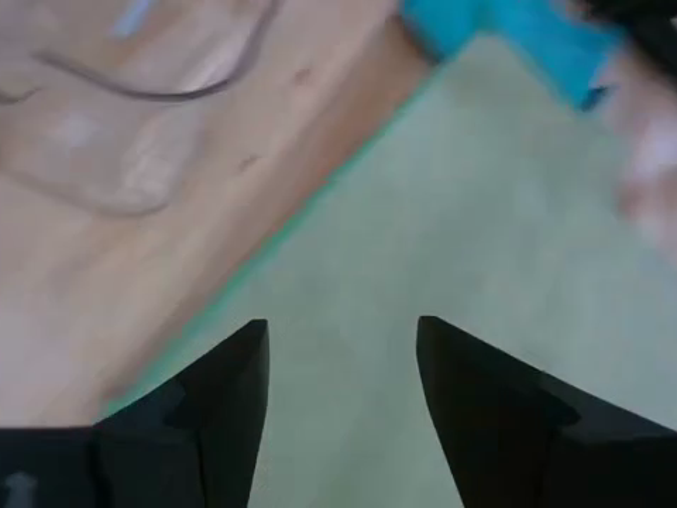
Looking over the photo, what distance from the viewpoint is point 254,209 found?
235mm

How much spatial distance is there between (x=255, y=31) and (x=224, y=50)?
0.028m

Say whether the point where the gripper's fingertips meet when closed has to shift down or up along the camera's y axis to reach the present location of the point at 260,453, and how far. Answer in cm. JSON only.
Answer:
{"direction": "down", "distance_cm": 6.7}

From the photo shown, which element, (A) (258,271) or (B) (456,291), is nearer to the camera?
(A) (258,271)

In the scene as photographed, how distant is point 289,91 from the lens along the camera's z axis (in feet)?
0.893

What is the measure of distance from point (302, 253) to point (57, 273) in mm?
115

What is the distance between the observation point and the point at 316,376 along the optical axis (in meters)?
0.220

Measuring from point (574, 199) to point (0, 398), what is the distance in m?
0.382

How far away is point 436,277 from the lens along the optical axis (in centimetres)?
27.5

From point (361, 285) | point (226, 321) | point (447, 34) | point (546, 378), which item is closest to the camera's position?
point (546, 378)

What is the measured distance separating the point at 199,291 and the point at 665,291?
1.196 feet

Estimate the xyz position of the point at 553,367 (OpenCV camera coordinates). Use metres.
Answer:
(0.133, 0.071, 0.295)

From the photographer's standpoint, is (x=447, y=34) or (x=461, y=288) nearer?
(x=461, y=288)

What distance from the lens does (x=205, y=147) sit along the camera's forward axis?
23.3 cm

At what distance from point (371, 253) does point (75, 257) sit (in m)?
0.150

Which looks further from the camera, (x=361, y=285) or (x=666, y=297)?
(x=666, y=297)

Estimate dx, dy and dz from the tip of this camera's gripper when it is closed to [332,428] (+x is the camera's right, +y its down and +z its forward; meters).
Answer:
(-0.004, 0.062, 0.105)

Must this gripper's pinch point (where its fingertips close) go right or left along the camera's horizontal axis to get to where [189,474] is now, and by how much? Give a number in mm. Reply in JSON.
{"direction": "left", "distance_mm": 18}

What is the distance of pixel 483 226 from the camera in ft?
1.010

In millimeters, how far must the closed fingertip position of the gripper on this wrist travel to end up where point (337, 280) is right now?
134

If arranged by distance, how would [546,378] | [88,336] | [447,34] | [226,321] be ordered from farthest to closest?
[447,34] > [226,321] > [88,336] > [546,378]

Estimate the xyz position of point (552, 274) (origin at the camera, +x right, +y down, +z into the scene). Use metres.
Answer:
(0.145, 0.014, 0.324)

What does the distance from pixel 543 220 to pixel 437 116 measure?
0.350 feet

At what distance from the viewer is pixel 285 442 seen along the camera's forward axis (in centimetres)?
20.2

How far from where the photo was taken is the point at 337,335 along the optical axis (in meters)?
0.233

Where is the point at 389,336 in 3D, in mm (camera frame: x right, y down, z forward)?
(27, 44, 247)

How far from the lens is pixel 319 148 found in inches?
10.55
